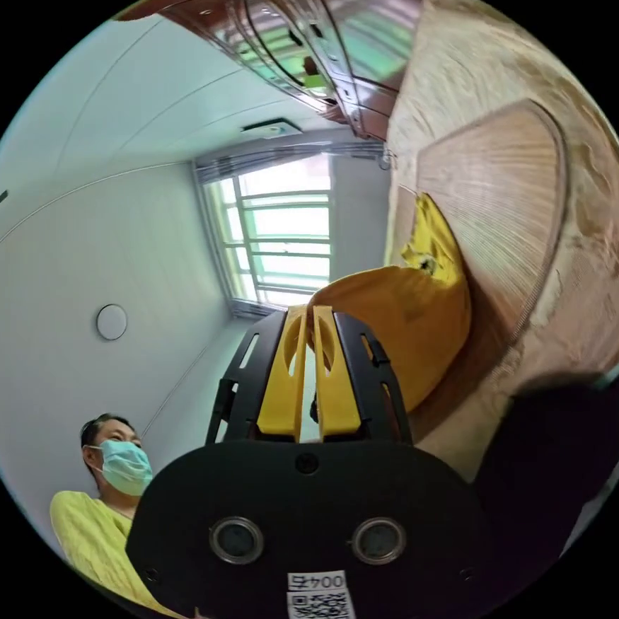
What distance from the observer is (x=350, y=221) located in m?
2.715

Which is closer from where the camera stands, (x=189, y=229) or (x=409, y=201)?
(x=409, y=201)

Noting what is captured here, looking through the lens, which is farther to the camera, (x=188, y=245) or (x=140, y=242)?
(x=188, y=245)

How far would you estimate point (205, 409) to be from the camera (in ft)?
9.210

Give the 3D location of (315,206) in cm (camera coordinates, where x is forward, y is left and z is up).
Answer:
(281.6, -9.4, 156.7)

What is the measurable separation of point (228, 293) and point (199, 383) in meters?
1.990

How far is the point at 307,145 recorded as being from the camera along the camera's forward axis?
2.126 m

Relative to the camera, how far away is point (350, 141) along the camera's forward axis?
1982 mm

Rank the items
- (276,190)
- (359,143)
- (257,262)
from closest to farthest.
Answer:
(359,143) → (276,190) → (257,262)

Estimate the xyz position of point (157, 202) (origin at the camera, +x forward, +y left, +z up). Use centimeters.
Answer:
(216.2, 222.6, 157.0)

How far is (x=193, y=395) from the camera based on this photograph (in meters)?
2.994

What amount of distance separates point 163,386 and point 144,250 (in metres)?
2.208

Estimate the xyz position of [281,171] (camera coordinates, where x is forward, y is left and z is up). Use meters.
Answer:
(2.549, 0.415, 2.055)

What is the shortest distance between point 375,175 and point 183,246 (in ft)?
10.283

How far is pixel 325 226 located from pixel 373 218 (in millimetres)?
765

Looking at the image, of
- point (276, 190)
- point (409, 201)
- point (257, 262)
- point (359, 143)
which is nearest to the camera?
point (409, 201)

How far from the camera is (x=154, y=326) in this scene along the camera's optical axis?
2.504m

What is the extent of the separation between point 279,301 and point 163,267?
2.374 m

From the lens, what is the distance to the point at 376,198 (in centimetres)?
240.4

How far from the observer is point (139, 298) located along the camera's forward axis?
7.231 ft

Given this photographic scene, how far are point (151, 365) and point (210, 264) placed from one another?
2.147m

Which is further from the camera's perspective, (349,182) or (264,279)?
(264,279)

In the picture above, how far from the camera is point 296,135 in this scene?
80.77 inches
